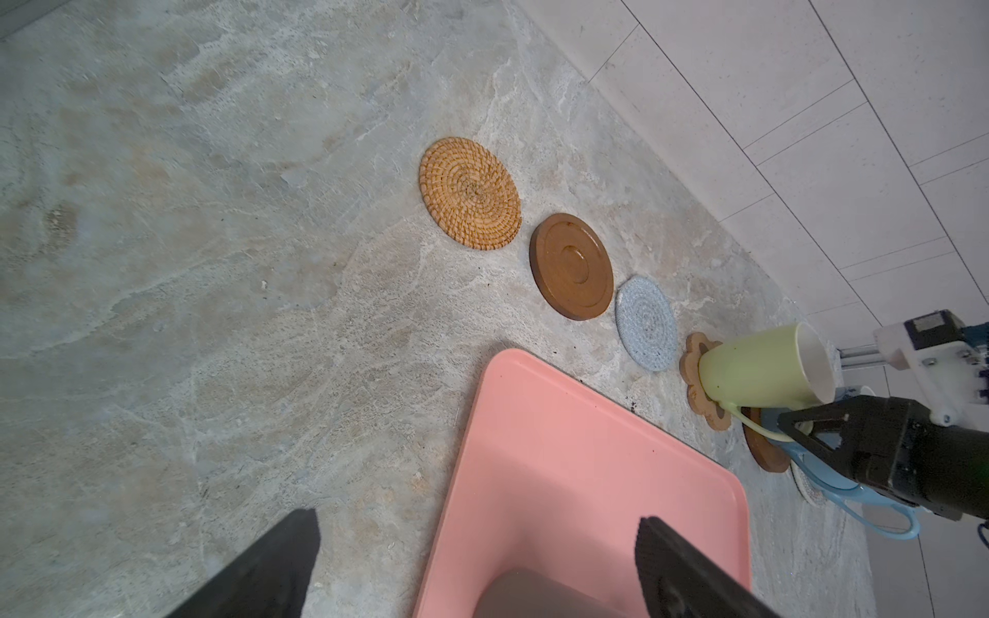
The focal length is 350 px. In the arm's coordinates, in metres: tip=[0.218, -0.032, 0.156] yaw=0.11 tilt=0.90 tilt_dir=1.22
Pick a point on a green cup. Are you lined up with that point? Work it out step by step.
Green cup: pixel (760, 375)
Spot straight below the gripper: (355, 484)
Gap right in the picture: about 0.411 m
Gap up in the picture: about 0.090 m
Picture right, in the arm's axes = (cos(yaw), sin(yaw)) = (cos(0.11), sin(0.11)) = (0.994, 0.110)
Picture up, in the arm's axes = (-sin(yaw), cos(yaw)) = (-0.110, 0.994)
Move = gap right * picture right + gap up * picture up = 0.411 * (0.994, 0.110) + 0.090 * (-0.110, 0.994) = (0.399, 0.135) m
New position = tip + move = (0.218, -0.032) + (0.399, 0.135) = (0.617, 0.103) m
Length of the move = sqrt(0.399^2 + 0.135^2) = 0.421 m
Lined up (within 0.02 m)? 0.421 >= 0.02, so no
